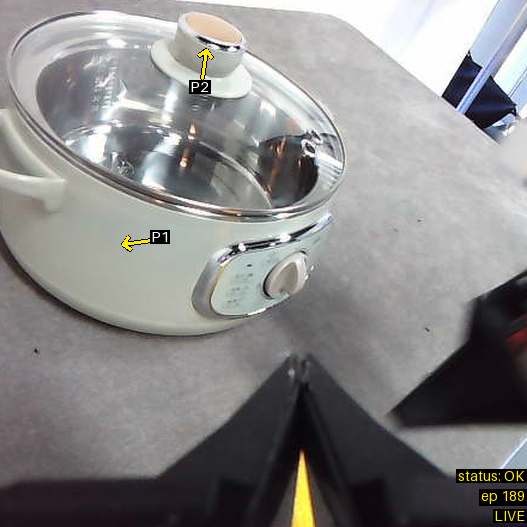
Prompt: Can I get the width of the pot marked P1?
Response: Approximately 22.9 cm

